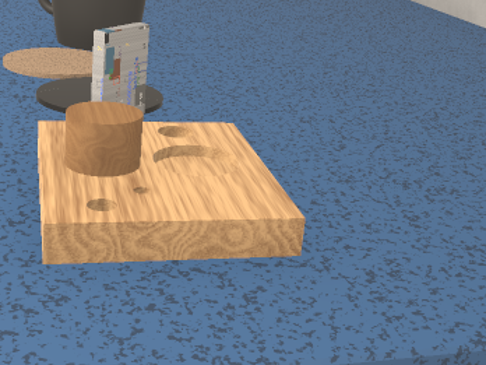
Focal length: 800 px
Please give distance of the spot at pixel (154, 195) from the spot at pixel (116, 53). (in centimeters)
16 centimeters

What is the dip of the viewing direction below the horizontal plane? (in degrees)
22°

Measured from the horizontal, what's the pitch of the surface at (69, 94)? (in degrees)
0°

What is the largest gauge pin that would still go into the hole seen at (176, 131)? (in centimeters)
2 centimeters

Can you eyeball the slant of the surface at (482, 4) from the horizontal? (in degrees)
90°

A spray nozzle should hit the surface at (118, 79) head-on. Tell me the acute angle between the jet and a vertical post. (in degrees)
90°

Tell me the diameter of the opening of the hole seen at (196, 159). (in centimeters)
5 centimeters

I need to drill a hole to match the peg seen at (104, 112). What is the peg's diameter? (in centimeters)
4 centimeters

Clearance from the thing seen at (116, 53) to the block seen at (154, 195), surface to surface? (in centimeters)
3 centimeters

